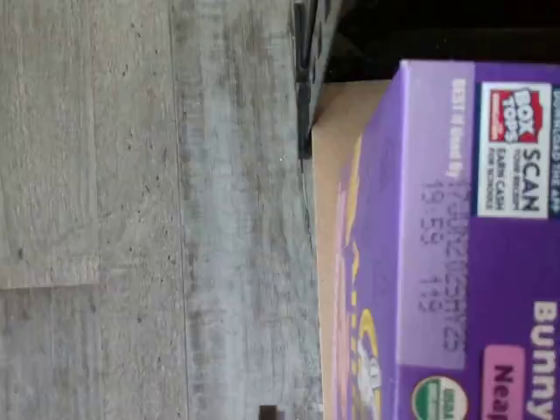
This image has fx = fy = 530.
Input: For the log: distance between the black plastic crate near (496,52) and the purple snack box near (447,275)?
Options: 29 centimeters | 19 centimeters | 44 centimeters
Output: 19 centimeters
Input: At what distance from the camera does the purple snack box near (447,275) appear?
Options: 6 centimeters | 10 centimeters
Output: 10 centimeters
